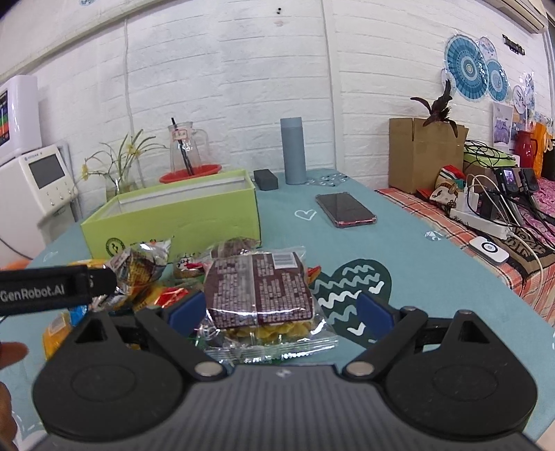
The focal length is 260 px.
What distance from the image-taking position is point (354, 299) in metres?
0.263

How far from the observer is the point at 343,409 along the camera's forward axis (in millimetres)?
42

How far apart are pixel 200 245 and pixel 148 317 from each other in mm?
299

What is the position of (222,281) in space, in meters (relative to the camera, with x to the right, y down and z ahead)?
(-0.054, 0.043, 0.210)

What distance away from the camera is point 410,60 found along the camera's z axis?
74.2cm

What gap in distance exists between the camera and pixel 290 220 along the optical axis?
0.476 m

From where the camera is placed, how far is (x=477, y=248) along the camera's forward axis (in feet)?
1.439

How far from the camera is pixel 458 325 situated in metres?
0.069

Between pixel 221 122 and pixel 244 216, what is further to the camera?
pixel 221 122

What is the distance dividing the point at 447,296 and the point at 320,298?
0.487 feet

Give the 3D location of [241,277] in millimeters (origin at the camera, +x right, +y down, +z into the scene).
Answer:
(-38, 39, 214)

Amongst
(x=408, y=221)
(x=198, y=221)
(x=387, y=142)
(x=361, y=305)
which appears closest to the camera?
(x=361, y=305)

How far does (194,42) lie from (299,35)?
34.0cm

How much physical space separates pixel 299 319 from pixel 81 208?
99.6cm

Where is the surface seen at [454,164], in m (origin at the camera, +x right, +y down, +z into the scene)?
(0.606, -0.238, 0.765)

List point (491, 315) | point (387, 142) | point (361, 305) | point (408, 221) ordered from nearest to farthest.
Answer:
point (361, 305) < point (491, 315) < point (408, 221) < point (387, 142)

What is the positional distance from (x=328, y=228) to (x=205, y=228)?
200 millimetres

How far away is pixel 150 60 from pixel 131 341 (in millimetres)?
894

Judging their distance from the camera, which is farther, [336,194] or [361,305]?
[336,194]

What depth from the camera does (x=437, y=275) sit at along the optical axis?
0.924 ft

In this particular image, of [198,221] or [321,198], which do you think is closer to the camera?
[198,221]

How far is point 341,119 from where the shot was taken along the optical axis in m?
0.808

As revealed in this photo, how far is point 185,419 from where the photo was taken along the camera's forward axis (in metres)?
0.037
